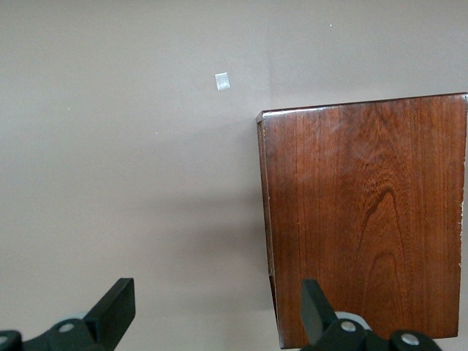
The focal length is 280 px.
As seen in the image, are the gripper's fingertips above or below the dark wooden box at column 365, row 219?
below
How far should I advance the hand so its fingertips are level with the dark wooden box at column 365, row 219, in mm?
212
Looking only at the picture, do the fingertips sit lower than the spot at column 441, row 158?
yes
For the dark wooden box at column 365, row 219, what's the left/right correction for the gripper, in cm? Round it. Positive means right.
18
